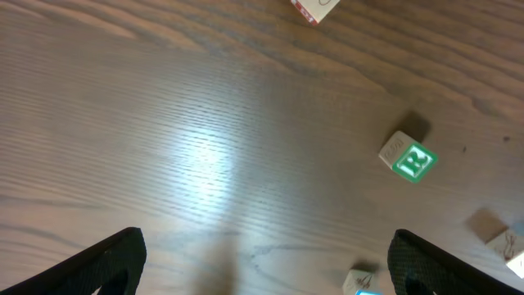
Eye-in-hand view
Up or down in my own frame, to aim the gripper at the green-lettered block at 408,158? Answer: Down.
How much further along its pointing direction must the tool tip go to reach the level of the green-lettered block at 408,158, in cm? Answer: 12.9cm.
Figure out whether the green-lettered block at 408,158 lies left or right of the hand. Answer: Right.
